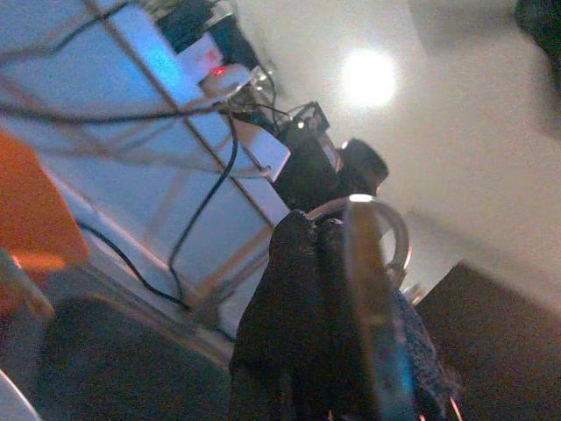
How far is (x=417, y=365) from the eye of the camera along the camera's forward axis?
6.1 centimetres

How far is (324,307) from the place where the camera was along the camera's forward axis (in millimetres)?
64

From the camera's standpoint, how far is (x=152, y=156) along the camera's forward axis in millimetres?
437

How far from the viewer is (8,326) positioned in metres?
0.238

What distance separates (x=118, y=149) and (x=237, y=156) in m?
0.146

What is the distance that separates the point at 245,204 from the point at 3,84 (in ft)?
1.012

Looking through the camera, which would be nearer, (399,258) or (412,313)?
(412,313)

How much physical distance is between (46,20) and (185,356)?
1.380 feet

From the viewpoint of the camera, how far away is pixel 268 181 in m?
0.518

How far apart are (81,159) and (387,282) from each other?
427 millimetres

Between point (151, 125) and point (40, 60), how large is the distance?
0.119 m

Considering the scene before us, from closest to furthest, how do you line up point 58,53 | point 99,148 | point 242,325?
point 242,325
point 58,53
point 99,148

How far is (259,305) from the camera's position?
0.220ft

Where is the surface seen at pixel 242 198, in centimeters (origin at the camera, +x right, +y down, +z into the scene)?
(-5.9, -1.7, 52.3)

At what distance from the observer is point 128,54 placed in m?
0.371

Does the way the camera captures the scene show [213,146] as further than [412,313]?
Yes

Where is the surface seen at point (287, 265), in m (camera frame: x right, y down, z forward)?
(0.001, 0.011, 0.071)

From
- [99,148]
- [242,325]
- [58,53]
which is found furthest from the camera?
[99,148]

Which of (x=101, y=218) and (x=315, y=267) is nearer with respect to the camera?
(x=315, y=267)

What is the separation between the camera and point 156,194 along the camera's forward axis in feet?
1.521

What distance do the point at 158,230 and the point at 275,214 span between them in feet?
0.576

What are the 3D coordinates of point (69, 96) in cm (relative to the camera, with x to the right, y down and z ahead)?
(-21.9, -11.7, 36.0)

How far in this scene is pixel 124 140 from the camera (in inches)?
16.21
